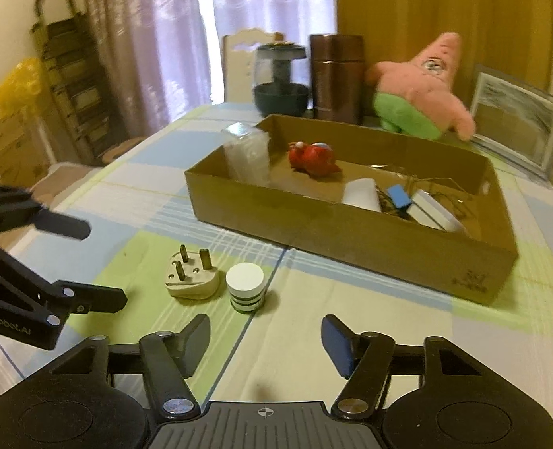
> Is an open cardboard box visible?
Yep
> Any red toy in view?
Yep
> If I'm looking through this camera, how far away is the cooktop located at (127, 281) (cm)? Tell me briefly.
I don't see any cooktop in this image.
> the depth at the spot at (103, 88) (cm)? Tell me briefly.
I'd say 179.1 cm.
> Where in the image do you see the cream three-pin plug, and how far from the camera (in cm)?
(191, 278), 24.5 cm
